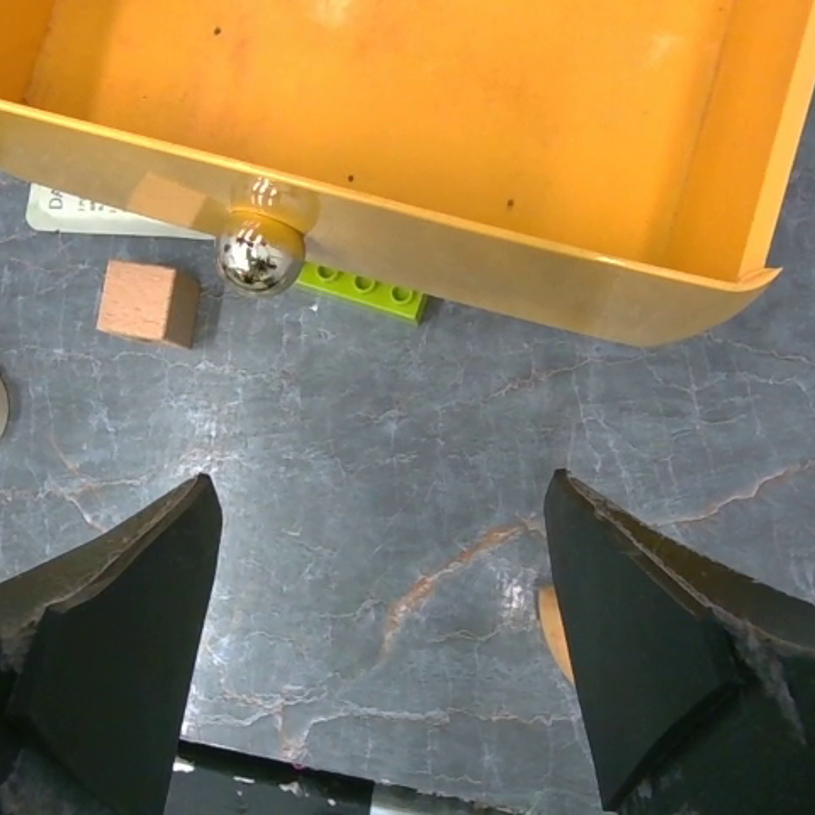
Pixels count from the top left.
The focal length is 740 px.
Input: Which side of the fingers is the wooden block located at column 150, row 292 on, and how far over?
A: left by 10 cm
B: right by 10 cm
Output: A
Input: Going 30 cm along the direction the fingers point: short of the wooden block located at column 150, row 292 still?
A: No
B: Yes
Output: A
